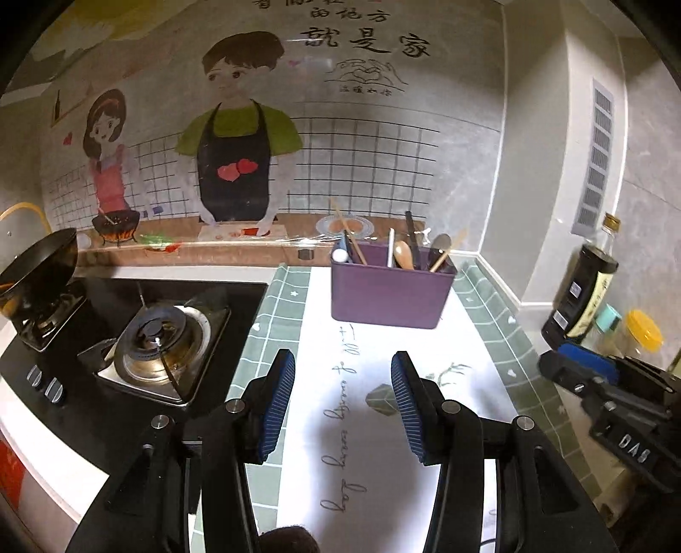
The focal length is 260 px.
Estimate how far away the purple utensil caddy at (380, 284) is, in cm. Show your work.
Physical span ≈ 17.9 cm
Opposite edges: (331, 279), (449, 291)
Span in the image = √((449 − 331)² + (291 − 279)²) = 119 px
Distance from the camera = focal length × physical span / span in the image = 260 × 17.9 / 119 = 39.1 cm
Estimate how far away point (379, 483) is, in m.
0.210
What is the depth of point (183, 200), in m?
0.481
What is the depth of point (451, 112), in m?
0.388
